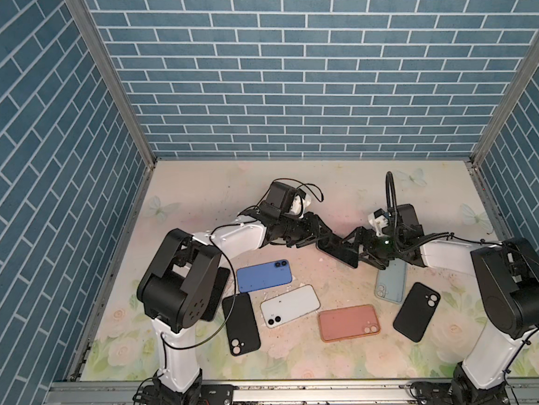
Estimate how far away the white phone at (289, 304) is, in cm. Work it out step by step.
Real size ≈ 15.3 cm
Endpoints: (261, 315), (317, 294)
Size in the image = sqrt((317 - 261)^2 + (315 - 294)^2) = 60 px
Focal length ≈ 340 px
Distance from the camera = focal length * real size / size in the image = 340 * 15.3 / 60 = 86.7 cm
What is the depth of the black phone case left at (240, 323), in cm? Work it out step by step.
Real size ≈ 14.4 cm
Endpoints: (233, 294), (247, 352)
Size in the image = sqrt((247 - 233)^2 + (352 - 294)^2) = 60 px
Distance from the camera = focal length * real size / size in the image = 340 * 14.4 / 60 = 81.6 cm
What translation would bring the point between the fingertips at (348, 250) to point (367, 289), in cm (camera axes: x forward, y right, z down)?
-3.3, 4.6, 10.2
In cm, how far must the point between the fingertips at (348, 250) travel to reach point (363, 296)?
12.7
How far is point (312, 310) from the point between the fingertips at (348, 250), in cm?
19.1
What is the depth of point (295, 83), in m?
1.035
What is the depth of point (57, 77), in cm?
80.1
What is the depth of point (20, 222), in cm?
68.7
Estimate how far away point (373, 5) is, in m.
0.865
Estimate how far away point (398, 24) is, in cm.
90.2
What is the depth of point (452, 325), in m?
0.870
